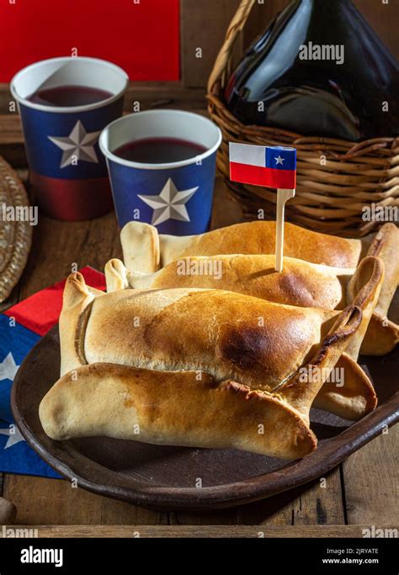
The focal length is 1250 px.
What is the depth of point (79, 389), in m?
0.621
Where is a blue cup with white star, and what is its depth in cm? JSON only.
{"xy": [68, 132], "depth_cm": 82.8}
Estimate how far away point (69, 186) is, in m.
0.863
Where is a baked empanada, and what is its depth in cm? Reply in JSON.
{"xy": [199, 366], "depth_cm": 61.2}
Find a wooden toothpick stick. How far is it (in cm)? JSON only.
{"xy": [280, 224], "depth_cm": 66.7}
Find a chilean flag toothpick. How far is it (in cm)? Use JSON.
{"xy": [266, 176], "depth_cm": 65.6}
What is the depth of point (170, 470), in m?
0.622
